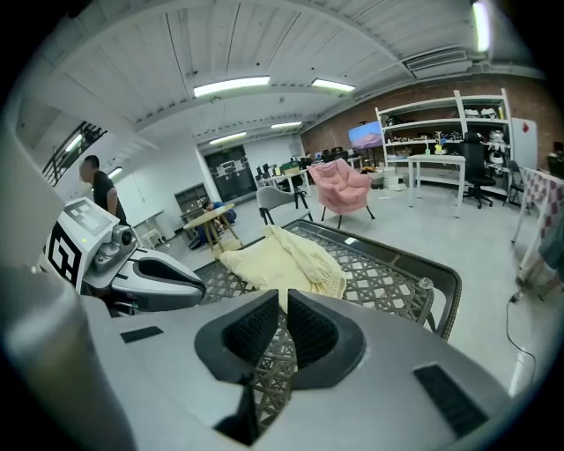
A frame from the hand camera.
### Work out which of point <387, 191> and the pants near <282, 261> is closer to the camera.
the pants near <282, 261>

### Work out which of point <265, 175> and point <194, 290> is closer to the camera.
point <194, 290>

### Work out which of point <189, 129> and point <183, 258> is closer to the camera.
point <183, 258>

